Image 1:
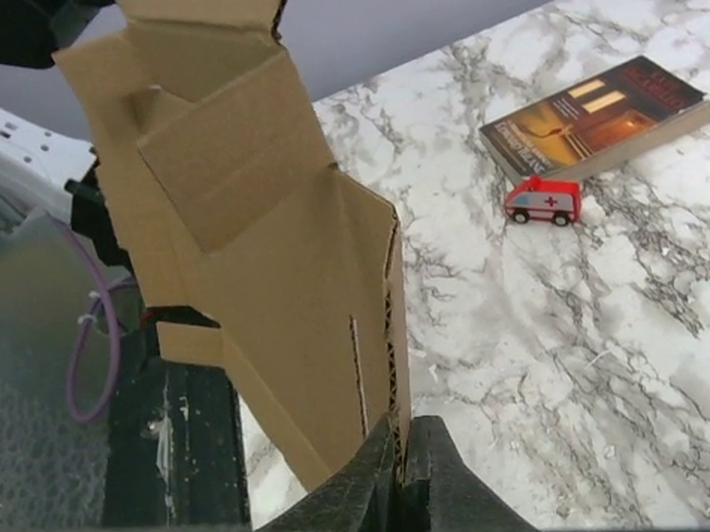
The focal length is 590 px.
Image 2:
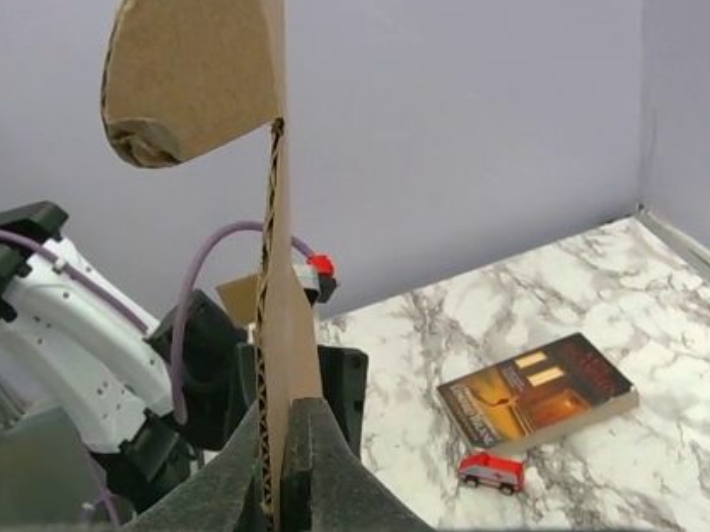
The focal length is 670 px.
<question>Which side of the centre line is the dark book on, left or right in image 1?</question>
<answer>right</answer>
